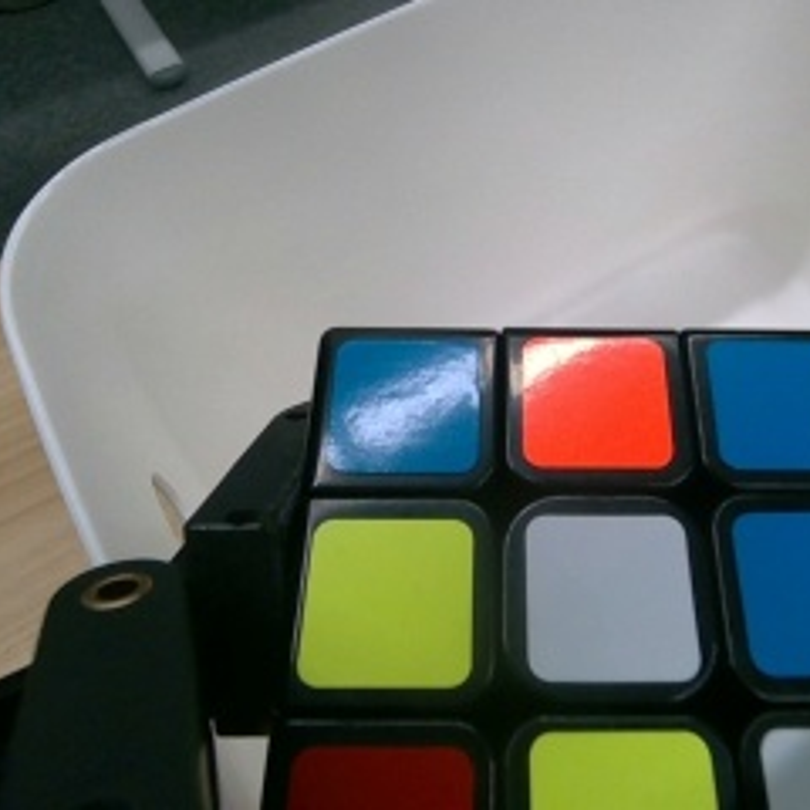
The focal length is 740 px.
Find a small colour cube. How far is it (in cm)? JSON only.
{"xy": [406, 420], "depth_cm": 8.0}
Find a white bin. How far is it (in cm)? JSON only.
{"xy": [615, 160], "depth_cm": 25.7}
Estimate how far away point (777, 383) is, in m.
0.082
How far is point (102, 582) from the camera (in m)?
0.068
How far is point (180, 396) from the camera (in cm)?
19.4
